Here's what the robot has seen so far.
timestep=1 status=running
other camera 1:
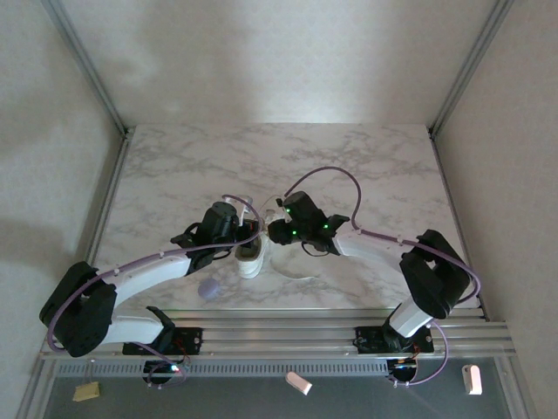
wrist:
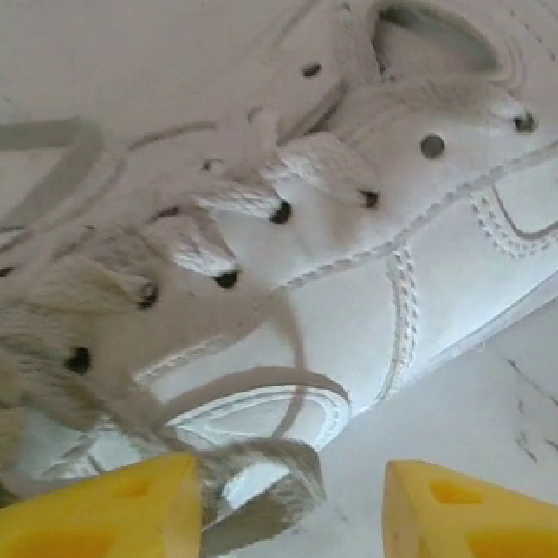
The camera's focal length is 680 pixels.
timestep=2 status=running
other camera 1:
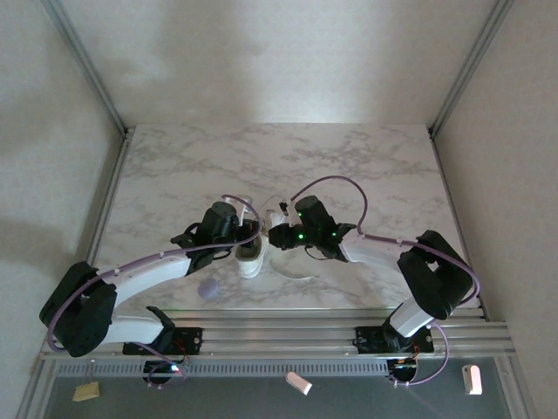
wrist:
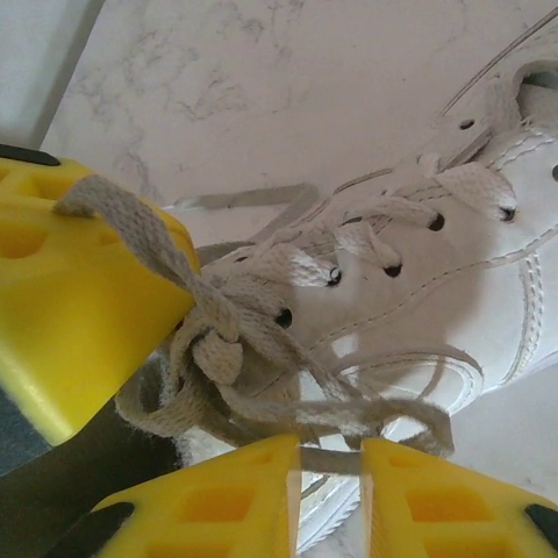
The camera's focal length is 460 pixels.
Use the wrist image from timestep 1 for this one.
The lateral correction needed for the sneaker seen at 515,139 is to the right.
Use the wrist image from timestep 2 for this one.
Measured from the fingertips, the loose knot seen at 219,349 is 33 mm away.
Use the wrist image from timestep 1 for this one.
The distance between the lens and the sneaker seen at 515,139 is 106 mm.
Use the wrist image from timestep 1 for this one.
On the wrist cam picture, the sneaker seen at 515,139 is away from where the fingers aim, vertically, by 40 mm up.
